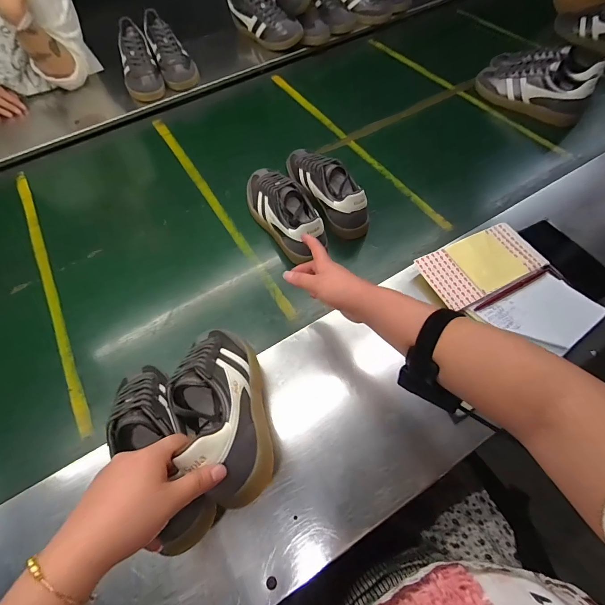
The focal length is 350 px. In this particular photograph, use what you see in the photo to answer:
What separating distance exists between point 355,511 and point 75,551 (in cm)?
30.3

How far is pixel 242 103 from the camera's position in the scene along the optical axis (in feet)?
3.10

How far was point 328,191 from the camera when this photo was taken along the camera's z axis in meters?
0.64

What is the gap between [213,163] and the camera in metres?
1.00

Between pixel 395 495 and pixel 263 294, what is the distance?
14.74 inches

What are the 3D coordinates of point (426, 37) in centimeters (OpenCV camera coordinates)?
(44.3, -94.4, 123.9)

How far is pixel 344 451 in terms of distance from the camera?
1.453 feet

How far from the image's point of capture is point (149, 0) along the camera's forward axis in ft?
5.38

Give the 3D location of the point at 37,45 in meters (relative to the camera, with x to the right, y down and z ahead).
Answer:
(-0.606, -0.587, 0.795)

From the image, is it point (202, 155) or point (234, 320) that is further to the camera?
point (202, 155)

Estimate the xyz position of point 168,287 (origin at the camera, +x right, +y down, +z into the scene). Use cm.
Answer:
(-26.4, -3.0, 68.7)

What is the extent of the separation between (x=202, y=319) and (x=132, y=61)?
753 mm

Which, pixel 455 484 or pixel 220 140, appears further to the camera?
pixel 220 140

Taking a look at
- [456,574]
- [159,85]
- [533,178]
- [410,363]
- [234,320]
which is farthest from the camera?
[159,85]

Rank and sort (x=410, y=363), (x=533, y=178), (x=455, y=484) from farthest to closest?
1. (x=533, y=178)
2. (x=455, y=484)
3. (x=410, y=363)

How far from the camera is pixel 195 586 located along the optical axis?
15.34 inches

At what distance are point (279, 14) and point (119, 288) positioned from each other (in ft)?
2.83

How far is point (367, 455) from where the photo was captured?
44.0cm

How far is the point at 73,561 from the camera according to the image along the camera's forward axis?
211mm

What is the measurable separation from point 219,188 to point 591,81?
35.77 inches

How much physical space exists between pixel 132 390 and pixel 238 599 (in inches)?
10.25

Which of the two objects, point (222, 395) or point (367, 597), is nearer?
point (222, 395)

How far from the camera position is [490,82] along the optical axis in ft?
2.83
